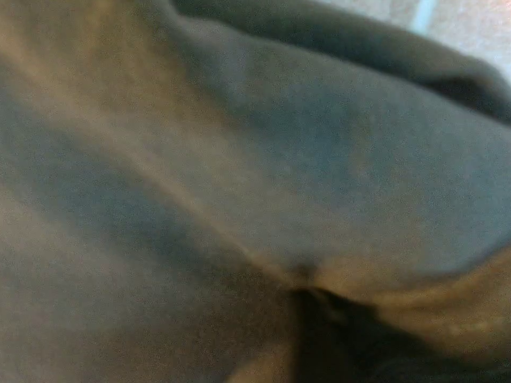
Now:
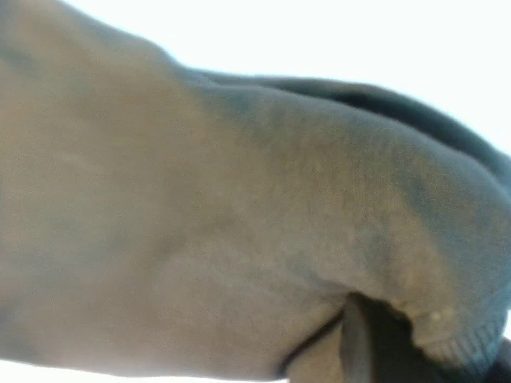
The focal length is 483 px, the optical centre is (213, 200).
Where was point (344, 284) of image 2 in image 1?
moved
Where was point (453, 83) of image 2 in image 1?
out of view
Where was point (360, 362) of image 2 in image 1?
on the gripper
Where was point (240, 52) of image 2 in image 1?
out of view
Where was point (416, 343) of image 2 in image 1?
on the gripper
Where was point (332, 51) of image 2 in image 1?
out of view
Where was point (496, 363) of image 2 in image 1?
on the gripper
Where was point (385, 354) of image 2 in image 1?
on the gripper
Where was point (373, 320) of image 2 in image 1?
on the gripper
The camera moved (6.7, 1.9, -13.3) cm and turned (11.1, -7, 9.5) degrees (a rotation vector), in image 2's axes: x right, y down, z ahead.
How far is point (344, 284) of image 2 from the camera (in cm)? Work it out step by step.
Same point in image 1: it moved, so can't triangulate
Estimated depth ≈ 11.1 cm
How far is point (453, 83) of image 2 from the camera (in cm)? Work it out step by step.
Same point in image 1: out of view, so can't triangulate
Estimated depth ≈ 19.7 cm
